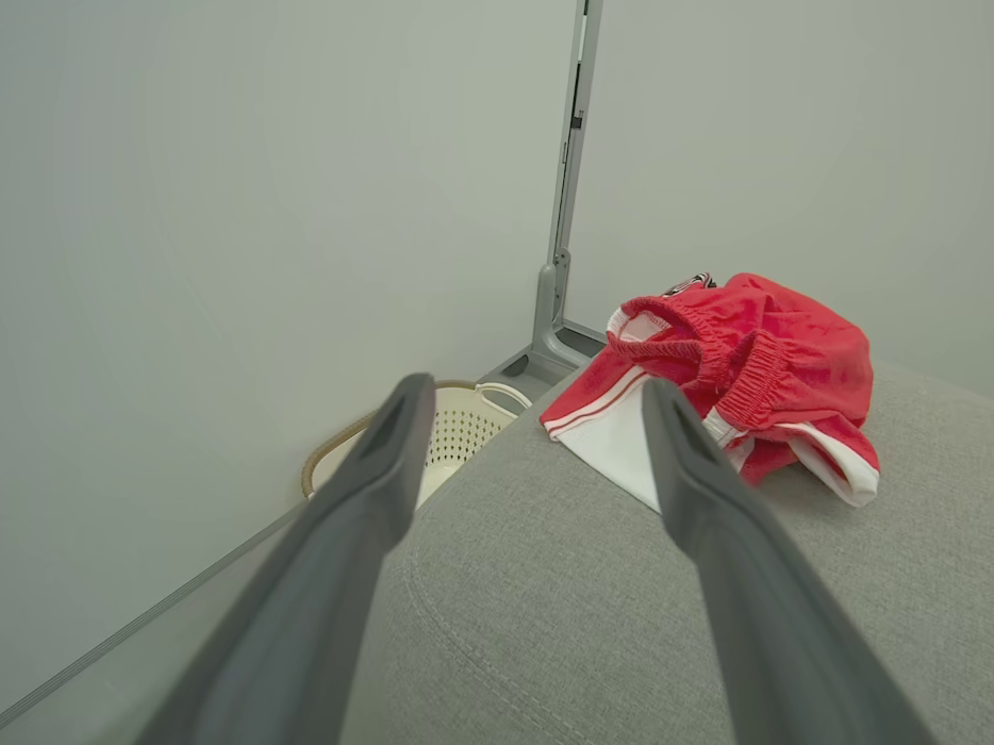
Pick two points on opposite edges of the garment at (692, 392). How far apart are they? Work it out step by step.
Actual size ~ 21.8 cm
Edge pixels: (560, 395), (871, 388)
Size in pixels = sqrt((871 - 560)**2 + (395 - 388)**2) = 311 px
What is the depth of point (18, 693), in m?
0.44
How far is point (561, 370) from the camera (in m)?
1.01
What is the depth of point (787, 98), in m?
0.76
